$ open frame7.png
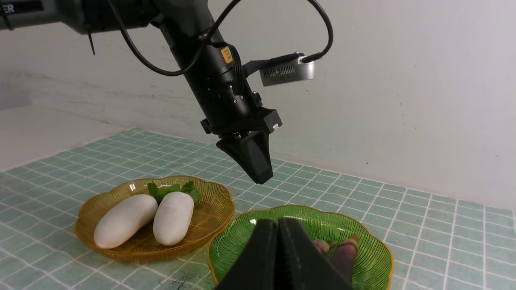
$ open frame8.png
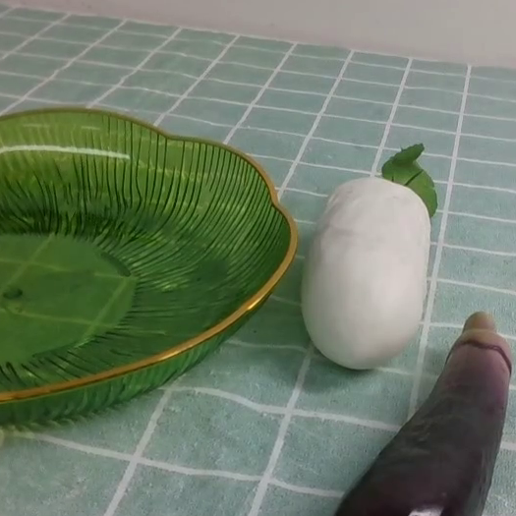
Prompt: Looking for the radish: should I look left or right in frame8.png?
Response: Right

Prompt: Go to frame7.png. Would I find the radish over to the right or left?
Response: Left

